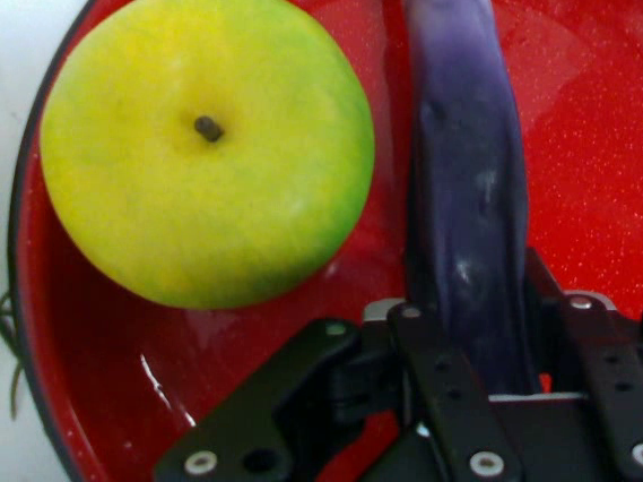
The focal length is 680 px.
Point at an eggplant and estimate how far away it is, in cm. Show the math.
Location: (466, 189)
Endpoints: (411, 171), (523, 162)
Size in pixels = √((523 - 411)² + (171 - 162)²) = 112 px
Physical size ≈ 2.8 cm
Depth = focal length × physical size / size in pixels = 680 × 2.8 / 112 = 17.0 cm
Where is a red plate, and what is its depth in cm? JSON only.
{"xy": [633, 155], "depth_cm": 23.0}
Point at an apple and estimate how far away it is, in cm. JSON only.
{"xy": [209, 143], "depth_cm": 15.6}
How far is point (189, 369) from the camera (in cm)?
20.5
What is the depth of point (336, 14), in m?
0.227
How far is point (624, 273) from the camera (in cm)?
22.4
